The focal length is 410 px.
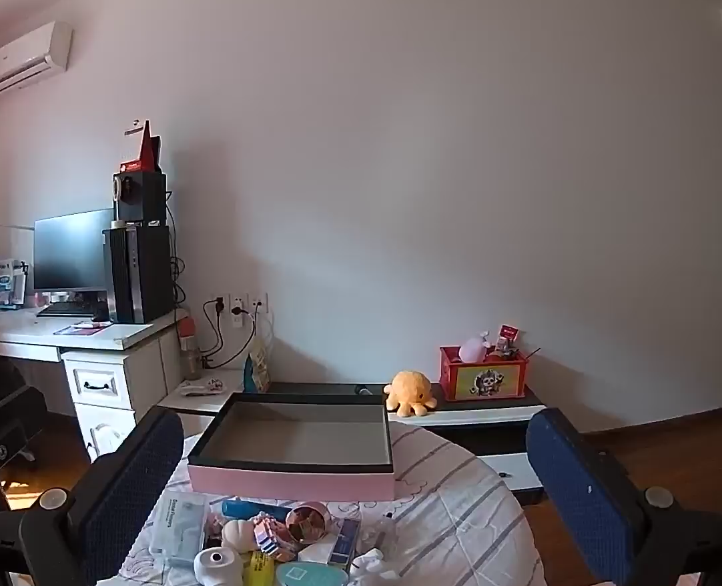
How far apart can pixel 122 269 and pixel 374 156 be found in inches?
42.12

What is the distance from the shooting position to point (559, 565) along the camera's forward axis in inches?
39.82

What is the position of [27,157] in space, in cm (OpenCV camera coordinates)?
(-182.0, -74.8, 160.8)

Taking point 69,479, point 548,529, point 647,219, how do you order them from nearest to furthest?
point 548,529 < point 69,479 < point 647,219

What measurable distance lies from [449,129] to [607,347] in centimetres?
122.5

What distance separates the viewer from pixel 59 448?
1.59 metres

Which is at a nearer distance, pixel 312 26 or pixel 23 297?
pixel 312 26

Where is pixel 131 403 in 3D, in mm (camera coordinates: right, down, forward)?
(-772, 372, 1202)

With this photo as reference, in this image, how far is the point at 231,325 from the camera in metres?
1.67

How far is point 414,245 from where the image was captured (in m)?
1.64

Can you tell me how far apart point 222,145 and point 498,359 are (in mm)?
1423

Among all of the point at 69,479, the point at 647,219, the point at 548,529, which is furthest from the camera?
the point at 647,219

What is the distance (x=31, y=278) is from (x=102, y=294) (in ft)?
1.97

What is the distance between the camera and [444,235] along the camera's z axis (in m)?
1.63

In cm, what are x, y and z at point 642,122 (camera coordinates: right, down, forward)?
(137.6, -83.2, 153.7)

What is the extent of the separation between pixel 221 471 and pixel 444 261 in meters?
1.32

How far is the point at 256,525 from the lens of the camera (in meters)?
0.39

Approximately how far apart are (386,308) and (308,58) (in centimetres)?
112.0

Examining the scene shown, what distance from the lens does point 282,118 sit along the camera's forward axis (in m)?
1.58

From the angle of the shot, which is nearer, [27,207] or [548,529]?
[548,529]

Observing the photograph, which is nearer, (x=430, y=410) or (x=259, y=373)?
(x=430, y=410)

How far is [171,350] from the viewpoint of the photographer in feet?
4.96

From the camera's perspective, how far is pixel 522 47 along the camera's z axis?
1513 millimetres
